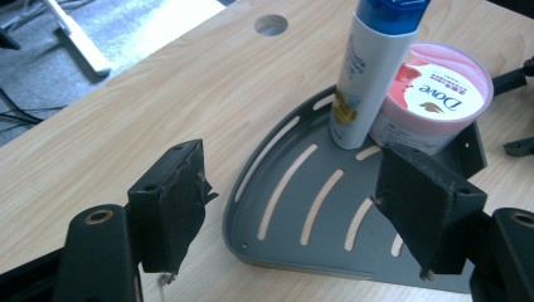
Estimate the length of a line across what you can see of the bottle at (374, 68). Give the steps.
Real size ≈ 4.1 cm
Endpoints: (345, 56), (393, 77)
Apparent size = √((393 - 345)² + (77 - 56)²) = 52 px
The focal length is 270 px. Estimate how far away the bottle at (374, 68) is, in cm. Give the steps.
Depth = focal length × real size / apparent size = 270 × 4.1 / 52 = 21.3 cm
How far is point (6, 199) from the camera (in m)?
0.295
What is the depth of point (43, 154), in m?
0.321
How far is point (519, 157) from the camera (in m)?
0.282
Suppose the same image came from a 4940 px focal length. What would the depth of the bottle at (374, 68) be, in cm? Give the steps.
Depth = focal length × real size / apparent size = 4940 × 4.1 / 52 = 389.5 cm
